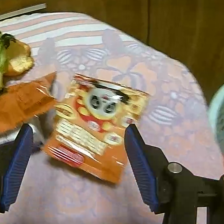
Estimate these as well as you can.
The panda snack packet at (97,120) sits 0.192 meters from the camera.
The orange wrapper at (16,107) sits 0.161 meters from the camera.
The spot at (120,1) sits 0.379 meters from the camera.
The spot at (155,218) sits 0.149 meters from the camera.
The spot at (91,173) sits 0.159 meters from the camera.
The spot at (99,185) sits 0.166 meters from the camera.
